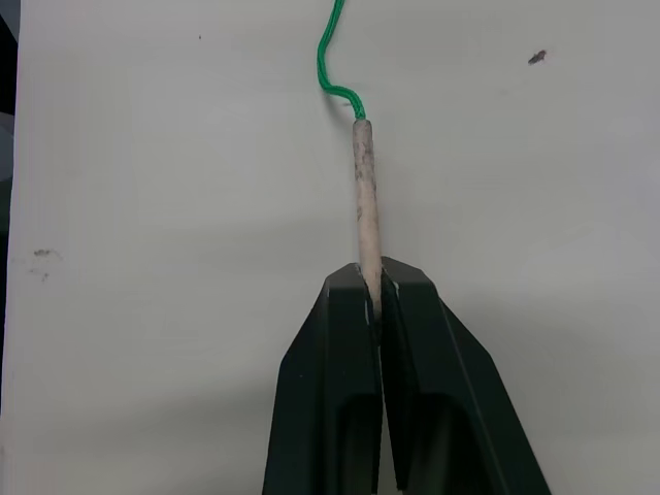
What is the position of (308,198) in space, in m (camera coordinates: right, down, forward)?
(-0.006, -0.012, 0.110)

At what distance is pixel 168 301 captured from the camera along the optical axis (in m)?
0.103

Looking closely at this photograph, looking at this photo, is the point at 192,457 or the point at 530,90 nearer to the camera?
the point at 192,457

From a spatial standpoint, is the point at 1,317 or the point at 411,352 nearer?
the point at 411,352

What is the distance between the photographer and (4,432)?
0.093 metres

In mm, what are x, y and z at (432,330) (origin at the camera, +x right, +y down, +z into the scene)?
(17, 14, 67)

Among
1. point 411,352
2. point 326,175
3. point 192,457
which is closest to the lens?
point 411,352

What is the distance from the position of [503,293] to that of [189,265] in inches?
3.20

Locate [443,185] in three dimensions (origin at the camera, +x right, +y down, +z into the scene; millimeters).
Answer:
(31, -16, 111)

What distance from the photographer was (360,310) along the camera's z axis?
0.234ft

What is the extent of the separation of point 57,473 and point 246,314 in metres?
0.054

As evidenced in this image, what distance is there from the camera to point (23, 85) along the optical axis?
13.1 centimetres

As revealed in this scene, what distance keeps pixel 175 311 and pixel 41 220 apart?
0.164 ft

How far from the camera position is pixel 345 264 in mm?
97

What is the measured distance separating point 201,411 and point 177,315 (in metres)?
0.024

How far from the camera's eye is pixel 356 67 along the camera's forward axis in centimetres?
12.7

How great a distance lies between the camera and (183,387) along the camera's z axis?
0.095m

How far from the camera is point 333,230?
106 mm

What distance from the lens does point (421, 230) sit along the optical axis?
0.345 feet

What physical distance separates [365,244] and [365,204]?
0.037 ft

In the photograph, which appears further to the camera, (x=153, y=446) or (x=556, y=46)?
(x=556, y=46)

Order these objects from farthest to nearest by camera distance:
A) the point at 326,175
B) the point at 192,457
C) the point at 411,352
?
1. the point at 326,175
2. the point at 192,457
3. the point at 411,352

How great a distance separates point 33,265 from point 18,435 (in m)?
0.042
